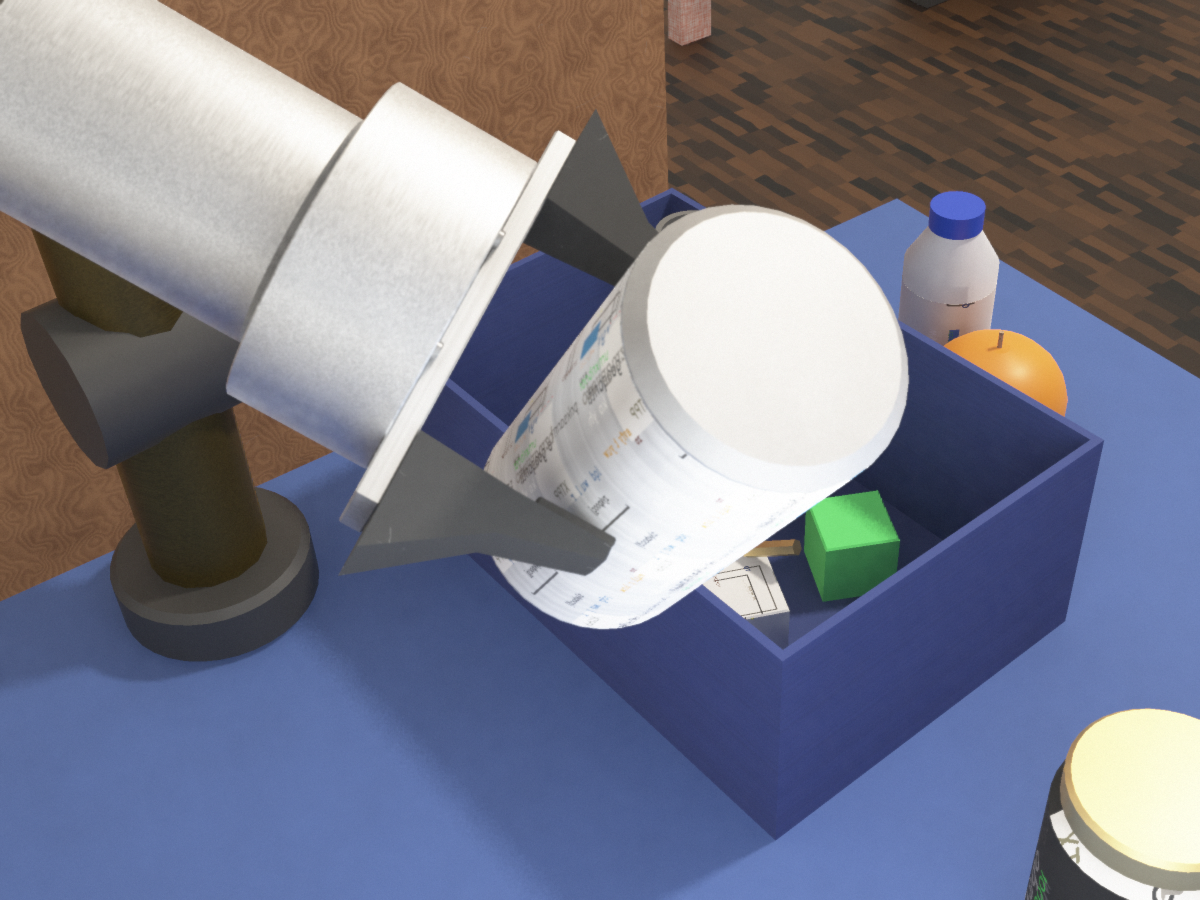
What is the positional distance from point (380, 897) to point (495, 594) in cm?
18.5

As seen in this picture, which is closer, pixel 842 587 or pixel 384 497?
pixel 384 497

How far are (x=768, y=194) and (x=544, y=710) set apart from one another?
72.72 inches

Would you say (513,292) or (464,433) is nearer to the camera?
(464,433)

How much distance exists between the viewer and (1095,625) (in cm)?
76.2

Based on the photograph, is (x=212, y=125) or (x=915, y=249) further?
(x=915, y=249)

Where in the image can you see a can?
[705,408]

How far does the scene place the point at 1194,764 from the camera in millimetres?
531

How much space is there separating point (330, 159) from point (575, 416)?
0.078 metres

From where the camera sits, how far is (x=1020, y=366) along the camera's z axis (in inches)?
31.80

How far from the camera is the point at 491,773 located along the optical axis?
2.338 feet

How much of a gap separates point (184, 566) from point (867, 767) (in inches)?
13.64

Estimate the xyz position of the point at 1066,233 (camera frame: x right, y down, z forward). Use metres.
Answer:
(0.721, -0.335, 2.347)

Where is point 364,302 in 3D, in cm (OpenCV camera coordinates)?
(-4.9, -3.1, 31.9)

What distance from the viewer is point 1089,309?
2.196 metres

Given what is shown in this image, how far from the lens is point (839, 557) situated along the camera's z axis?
0.759 meters

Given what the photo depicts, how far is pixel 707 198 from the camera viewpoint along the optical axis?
2479 millimetres

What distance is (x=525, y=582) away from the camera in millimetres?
396
